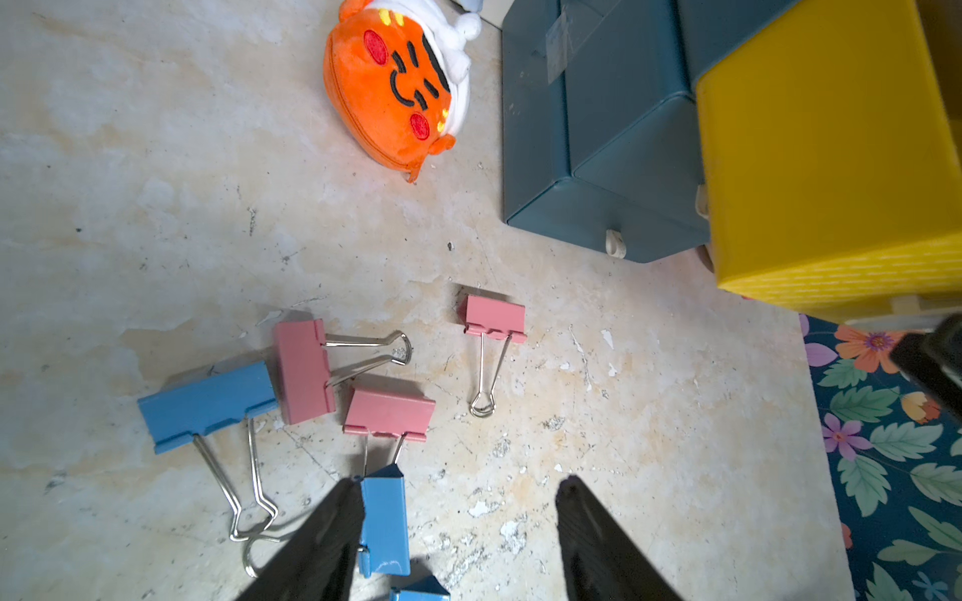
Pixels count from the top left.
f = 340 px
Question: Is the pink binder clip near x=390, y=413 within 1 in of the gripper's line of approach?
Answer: No

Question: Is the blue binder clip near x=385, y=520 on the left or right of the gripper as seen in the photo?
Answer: Left

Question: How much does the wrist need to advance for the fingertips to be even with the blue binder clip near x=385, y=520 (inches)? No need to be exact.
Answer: 2 in

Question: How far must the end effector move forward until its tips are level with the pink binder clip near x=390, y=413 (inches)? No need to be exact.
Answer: 3 in

